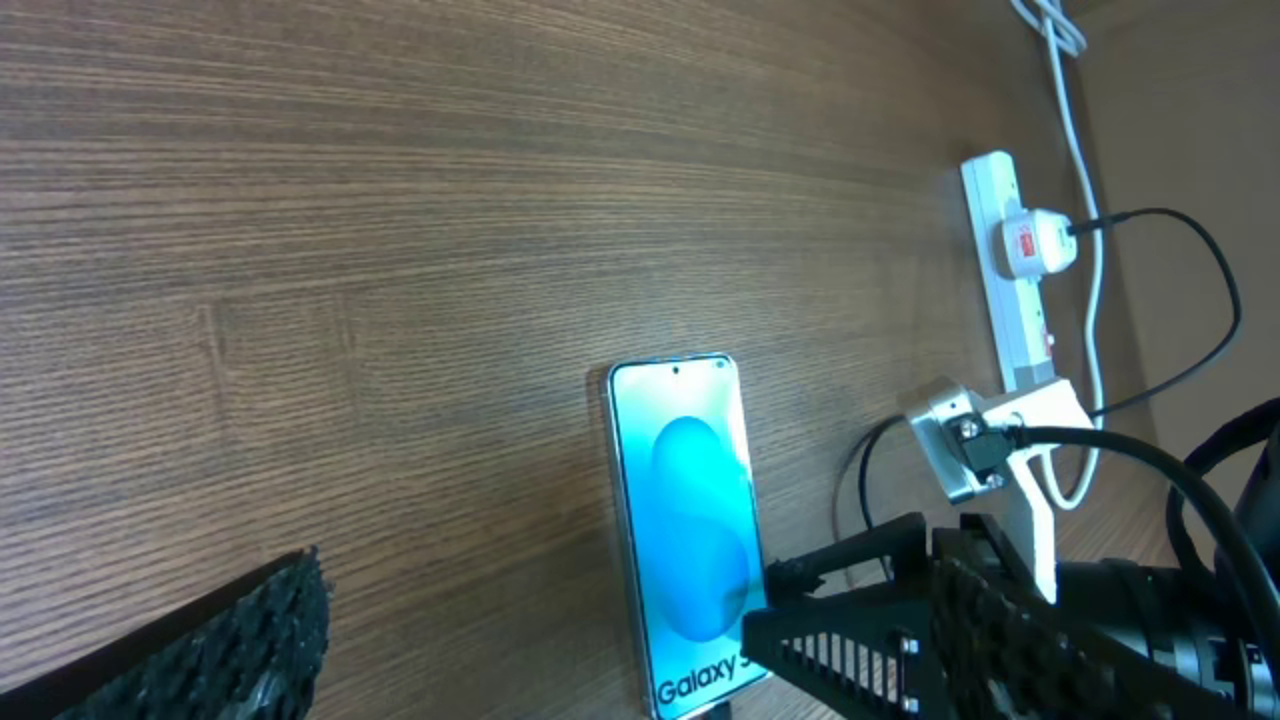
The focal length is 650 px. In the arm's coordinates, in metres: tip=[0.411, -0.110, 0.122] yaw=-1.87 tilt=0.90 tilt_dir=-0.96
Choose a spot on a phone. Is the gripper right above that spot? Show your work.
Phone: pixel (683, 463)
Spot straight below the gripper: (369, 541)
Error right in the picture: about 0.124 m
Error up in the picture: about 0.029 m
Picture right, in the arm's axes = (cos(yaw), sin(yaw)) = (cos(-1.87), sin(-1.87)) = (-0.295, -0.956)
Picture up, in the arm's axes = (-sin(yaw), cos(yaw)) = (0.956, -0.295)
Move = error right * picture right + error up * picture up = 0.124 * (-0.295, -0.956) + 0.029 * (0.956, -0.295) = (-0.009, -0.127) m
New position = tip + move = (0.411, -0.110) + (-0.009, -0.127) = (0.402, -0.237) m
Distance to move = sqrt((-0.009)^2 + (-0.127)^2) = 0.127 m
Lined up (within 0.02 m)? 0.127 >= 0.02, so no
